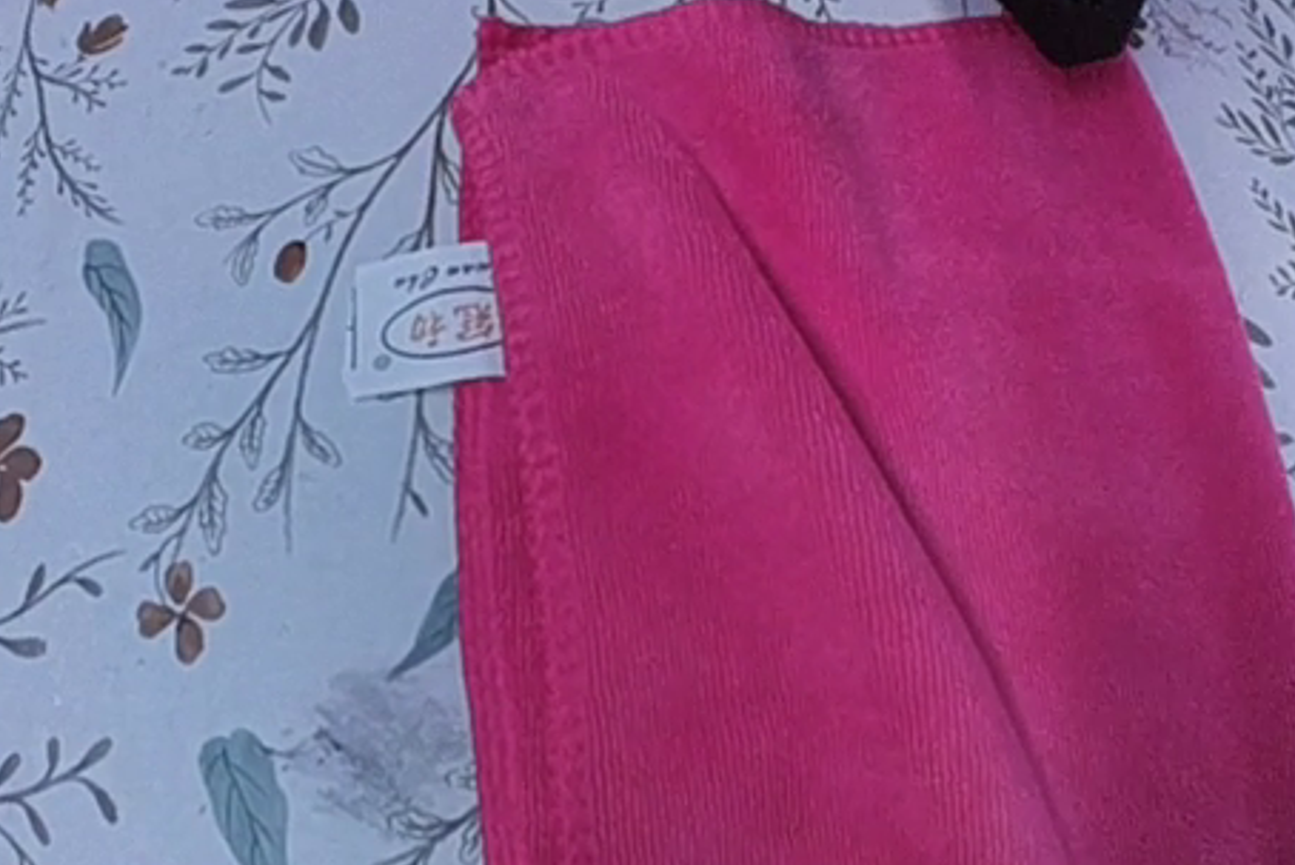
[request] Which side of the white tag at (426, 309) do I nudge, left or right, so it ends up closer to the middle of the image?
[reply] left
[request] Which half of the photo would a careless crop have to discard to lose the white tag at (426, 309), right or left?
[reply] left
